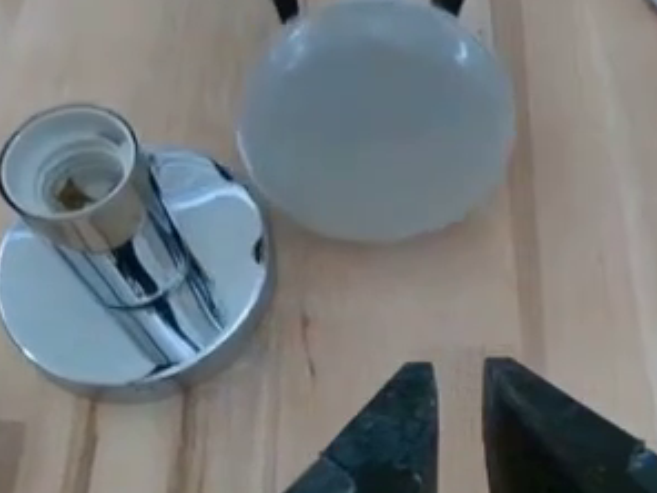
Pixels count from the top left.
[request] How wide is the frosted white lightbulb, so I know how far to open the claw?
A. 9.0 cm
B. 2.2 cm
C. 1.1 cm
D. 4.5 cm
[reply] A. 9.0 cm
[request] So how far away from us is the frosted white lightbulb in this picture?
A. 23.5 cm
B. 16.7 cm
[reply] A. 23.5 cm
